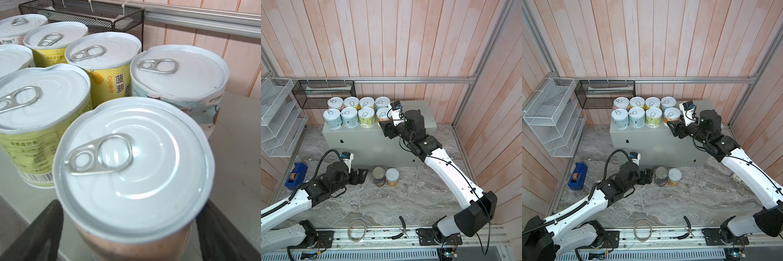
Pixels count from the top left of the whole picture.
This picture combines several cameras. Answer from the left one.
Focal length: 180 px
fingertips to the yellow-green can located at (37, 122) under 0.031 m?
No
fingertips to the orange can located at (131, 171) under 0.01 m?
No
